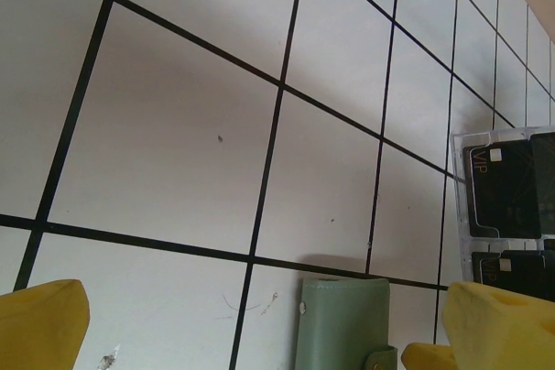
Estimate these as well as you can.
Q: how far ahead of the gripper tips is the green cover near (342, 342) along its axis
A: around 2.7 in
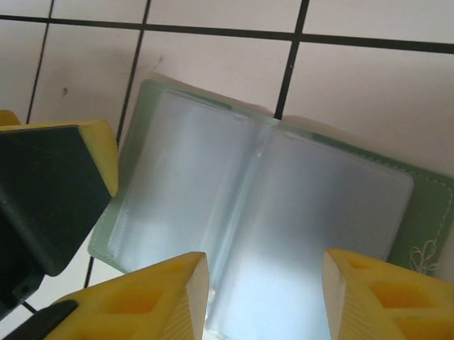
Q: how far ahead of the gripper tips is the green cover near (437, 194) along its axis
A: around 1.1 in
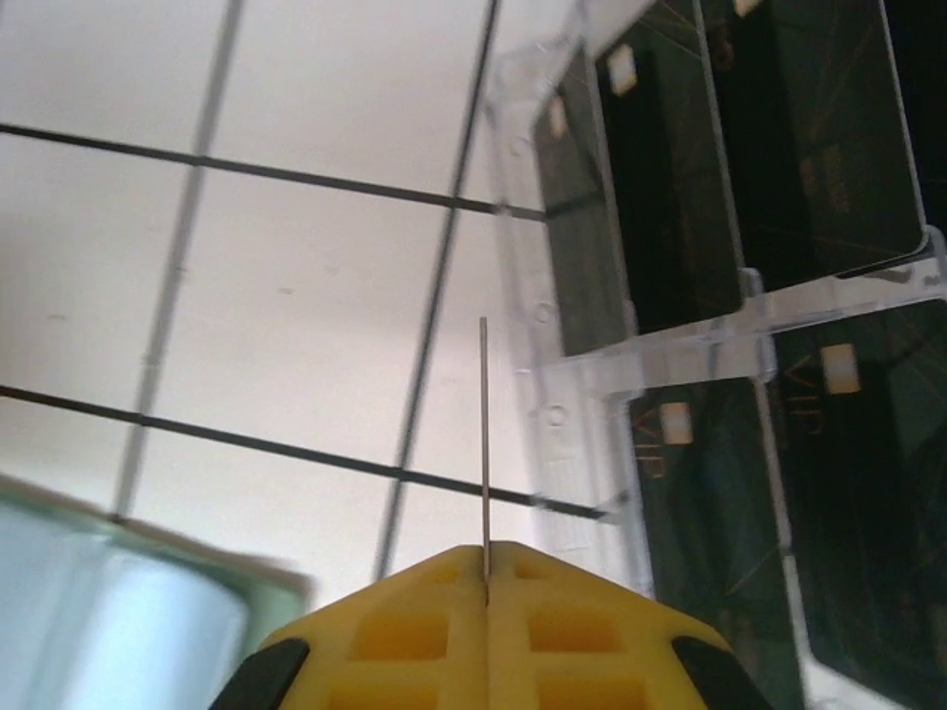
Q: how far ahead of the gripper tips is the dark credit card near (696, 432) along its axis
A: around 2.3 in
